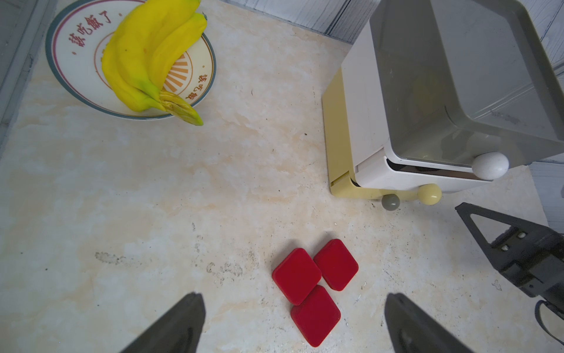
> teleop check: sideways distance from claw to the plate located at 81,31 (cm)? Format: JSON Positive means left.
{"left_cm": 28.5}
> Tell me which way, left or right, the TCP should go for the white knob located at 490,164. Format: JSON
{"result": "right"}
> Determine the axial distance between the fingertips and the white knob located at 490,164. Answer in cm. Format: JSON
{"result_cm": 12.9}
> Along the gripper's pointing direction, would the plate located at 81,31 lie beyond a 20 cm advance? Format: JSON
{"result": true}
